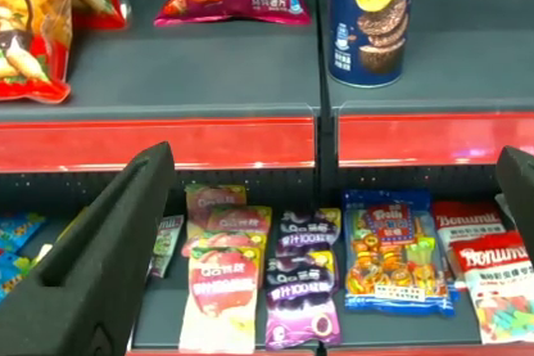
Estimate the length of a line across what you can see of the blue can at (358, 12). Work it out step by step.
True size ≈ 6.1 cm
Edge pixels: (330, 12), (408, 13)
Size in the image = √((408 − 330)² + (13 − 12)²) = 78 px
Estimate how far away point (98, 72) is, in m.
0.382
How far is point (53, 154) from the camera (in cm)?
33.7
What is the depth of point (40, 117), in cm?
33.2
